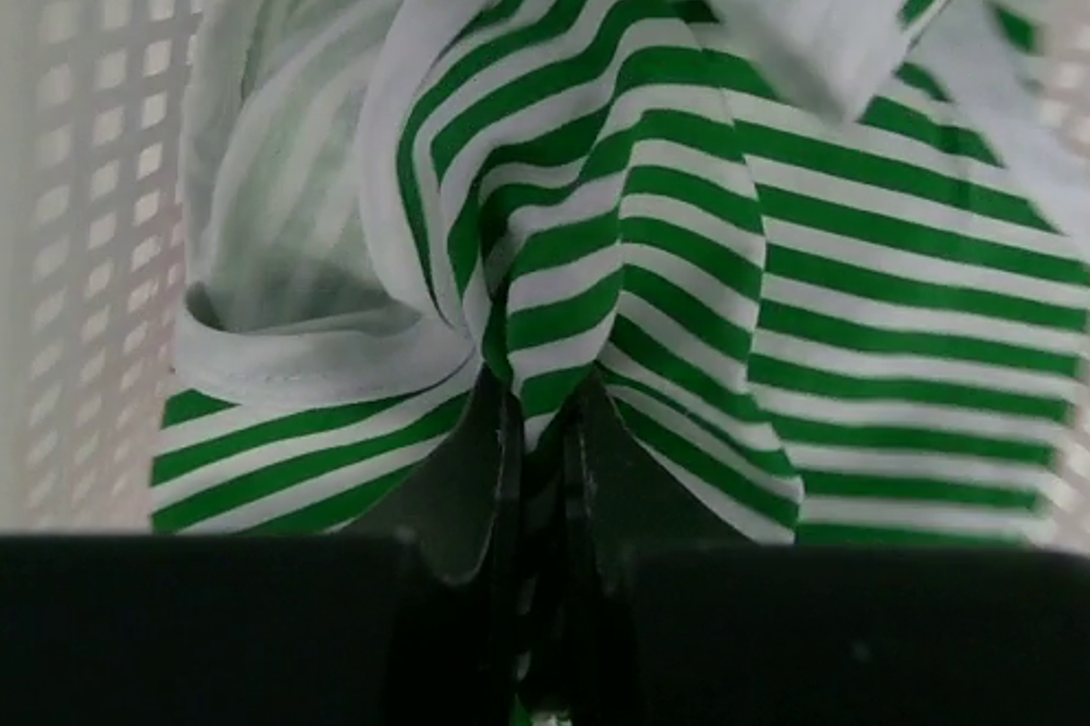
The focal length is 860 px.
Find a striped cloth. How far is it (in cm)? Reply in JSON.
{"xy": [729, 165], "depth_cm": 12.9}
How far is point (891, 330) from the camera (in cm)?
16.4
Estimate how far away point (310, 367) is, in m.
0.145
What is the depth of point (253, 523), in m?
0.150
